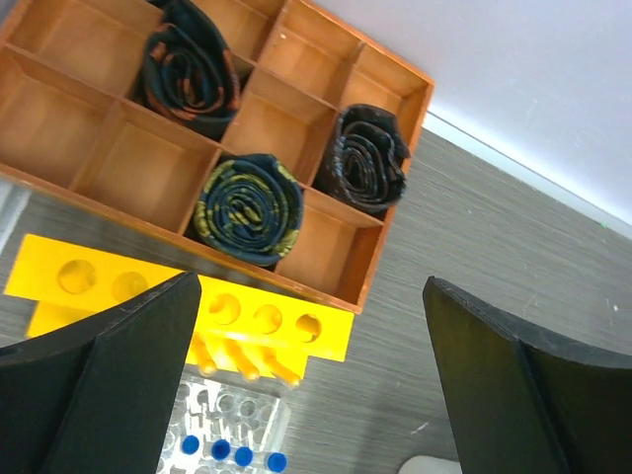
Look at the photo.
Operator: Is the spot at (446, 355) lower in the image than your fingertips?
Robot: yes
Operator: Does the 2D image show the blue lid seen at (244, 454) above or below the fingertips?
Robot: below
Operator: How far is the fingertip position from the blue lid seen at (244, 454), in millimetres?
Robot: 193
